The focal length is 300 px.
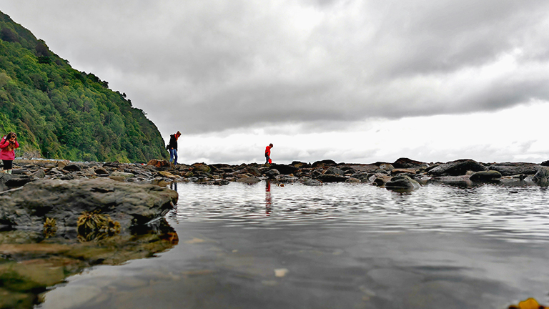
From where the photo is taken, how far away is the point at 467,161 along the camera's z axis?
74.2ft

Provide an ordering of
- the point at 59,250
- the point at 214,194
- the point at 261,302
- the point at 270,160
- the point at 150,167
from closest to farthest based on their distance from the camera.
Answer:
the point at 261,302 < the point at 59,250 < the point at 214,194 < the point at 150,167 < the point at 270,160

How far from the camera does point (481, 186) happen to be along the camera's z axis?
556 inches

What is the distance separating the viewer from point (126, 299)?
208 cm

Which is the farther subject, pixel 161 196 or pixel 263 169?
pixel 263 169

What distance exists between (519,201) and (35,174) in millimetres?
17146

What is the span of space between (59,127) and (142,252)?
8395 centimetres

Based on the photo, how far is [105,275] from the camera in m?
2.52

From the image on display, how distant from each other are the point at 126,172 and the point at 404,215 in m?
17.8

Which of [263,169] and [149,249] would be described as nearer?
[149,249]

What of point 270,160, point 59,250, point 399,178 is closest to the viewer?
point 59,250

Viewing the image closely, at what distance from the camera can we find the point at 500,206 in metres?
7.00

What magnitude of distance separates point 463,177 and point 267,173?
14.3m

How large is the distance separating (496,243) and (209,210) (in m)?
5.07

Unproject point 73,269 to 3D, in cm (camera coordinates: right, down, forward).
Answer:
(-179, 103, 270)

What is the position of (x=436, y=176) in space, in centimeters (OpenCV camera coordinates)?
(1236, 166, 2303)

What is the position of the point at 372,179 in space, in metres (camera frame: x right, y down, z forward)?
(6.66, 1.67, 20.44)

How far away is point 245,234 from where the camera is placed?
4.16 m

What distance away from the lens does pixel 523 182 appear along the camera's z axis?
16.1 metres

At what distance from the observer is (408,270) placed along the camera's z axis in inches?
101

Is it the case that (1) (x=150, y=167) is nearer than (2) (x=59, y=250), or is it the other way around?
(2) (x=59, y=250)

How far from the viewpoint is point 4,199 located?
4.80 meters

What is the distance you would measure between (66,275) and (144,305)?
1047mm
